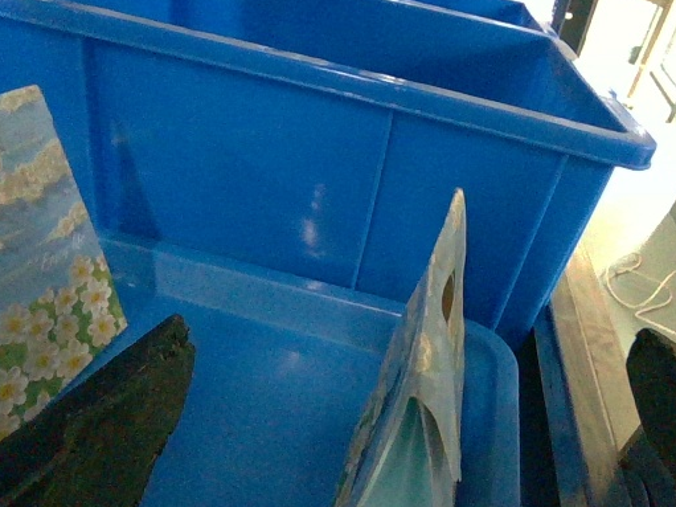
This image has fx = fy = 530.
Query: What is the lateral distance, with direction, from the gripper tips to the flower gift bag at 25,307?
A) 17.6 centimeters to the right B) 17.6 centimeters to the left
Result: B
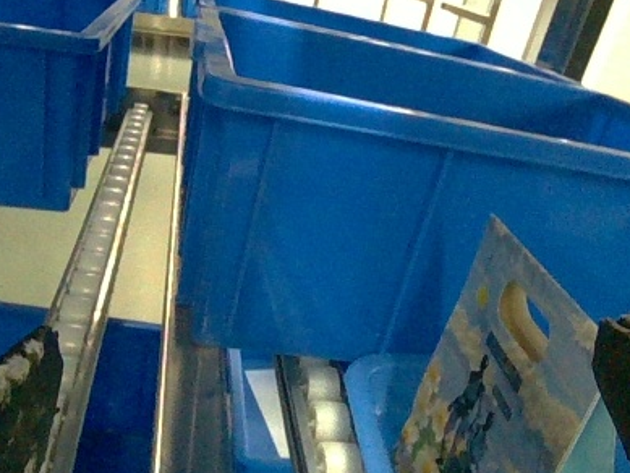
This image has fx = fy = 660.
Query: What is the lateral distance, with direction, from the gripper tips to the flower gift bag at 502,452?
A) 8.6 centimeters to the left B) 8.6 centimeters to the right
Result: B
